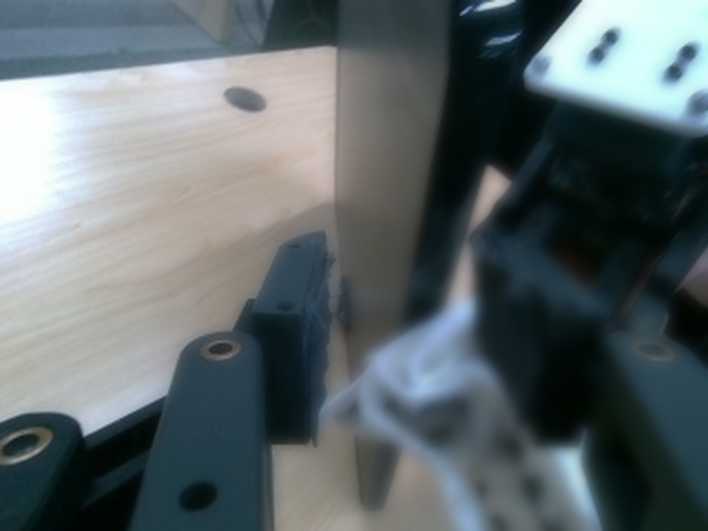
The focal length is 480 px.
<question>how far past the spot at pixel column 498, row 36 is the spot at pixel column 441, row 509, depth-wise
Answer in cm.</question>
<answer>About 24.4 cm</answer>
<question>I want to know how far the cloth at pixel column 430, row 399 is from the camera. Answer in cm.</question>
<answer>About 11.9 cm</answer>
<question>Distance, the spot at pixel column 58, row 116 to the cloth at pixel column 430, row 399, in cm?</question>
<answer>About 45.1 cm</answer>
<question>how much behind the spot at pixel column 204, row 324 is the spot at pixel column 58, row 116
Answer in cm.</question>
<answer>About 8.5 cm</answer>
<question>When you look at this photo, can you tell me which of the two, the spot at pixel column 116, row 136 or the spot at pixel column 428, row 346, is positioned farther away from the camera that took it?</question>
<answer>The spot at pixel column 116, row 136</answer>
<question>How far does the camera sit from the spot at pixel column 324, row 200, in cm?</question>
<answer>About 48.1 cm</answer>
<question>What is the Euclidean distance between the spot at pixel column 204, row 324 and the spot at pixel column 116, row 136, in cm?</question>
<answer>About 21.7 cm</answer>
